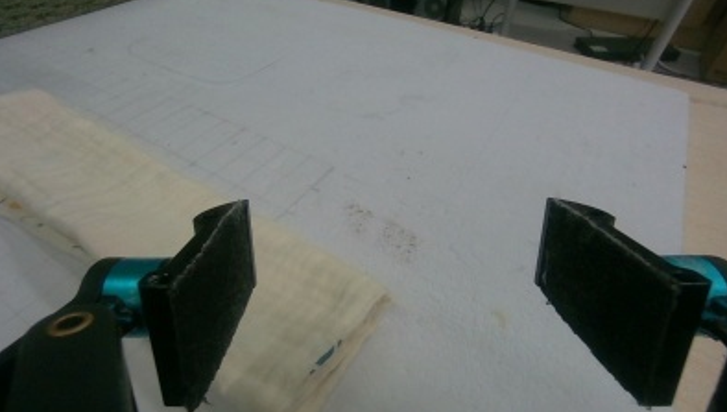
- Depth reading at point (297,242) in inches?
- About 7.9 in.
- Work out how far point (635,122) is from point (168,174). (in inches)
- It comes to 13.3 in.
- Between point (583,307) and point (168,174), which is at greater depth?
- Point (168,174) is the more distant one.
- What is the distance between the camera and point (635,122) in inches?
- It's about 12.4 in away.
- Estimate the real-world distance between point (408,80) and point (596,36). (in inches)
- That's roughly 91.1 in.
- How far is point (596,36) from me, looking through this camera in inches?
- 84.9 in from the camera.
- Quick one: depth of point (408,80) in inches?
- It's roughly 13.7 in from the lens.
